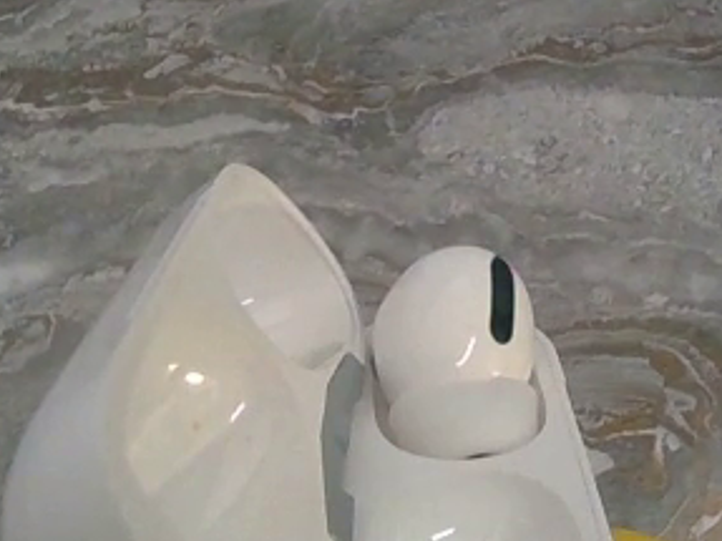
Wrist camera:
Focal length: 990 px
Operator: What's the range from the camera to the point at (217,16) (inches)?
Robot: 14.4
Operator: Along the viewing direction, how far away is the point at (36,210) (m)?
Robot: 0.322
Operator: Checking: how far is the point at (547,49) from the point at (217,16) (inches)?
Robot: 4.8
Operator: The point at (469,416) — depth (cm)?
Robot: 7.7
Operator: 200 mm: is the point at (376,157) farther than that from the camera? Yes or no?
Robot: yes
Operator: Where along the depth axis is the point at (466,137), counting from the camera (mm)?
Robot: 315
